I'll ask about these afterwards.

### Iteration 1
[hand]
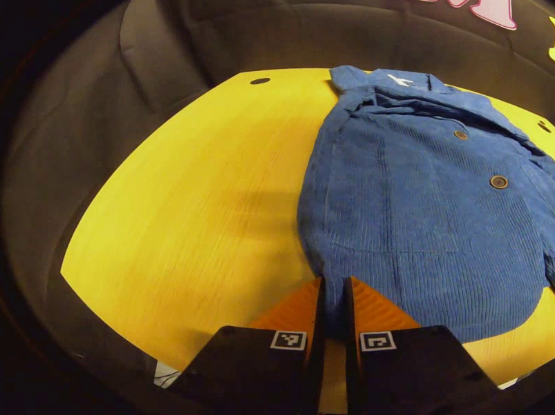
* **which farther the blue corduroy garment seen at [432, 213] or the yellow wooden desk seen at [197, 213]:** the yellow wooden desk
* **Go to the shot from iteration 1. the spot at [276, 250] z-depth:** 7 inches
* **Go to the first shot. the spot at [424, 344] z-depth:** 2 inches

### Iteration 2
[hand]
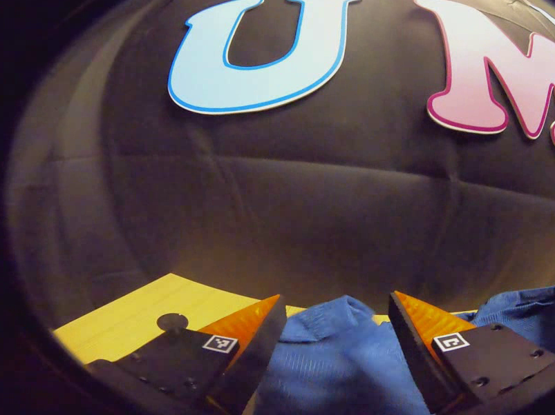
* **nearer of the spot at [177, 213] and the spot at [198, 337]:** the spot at [198, 337]
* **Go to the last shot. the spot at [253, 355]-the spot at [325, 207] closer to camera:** the spot at [253, 355]
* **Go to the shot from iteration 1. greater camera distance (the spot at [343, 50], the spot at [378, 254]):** the spot at [343, 50]
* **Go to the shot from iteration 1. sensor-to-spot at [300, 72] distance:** 19 inches
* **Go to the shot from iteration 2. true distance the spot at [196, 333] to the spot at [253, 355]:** 1 inch
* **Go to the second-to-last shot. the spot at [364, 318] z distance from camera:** 3 inches
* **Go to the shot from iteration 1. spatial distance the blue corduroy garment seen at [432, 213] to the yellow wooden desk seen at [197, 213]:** 9 inches
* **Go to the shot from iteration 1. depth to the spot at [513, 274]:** 4 inches
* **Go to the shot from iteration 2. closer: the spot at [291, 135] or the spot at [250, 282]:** the spot at [291, 135]
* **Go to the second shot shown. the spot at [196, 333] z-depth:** 3 inches
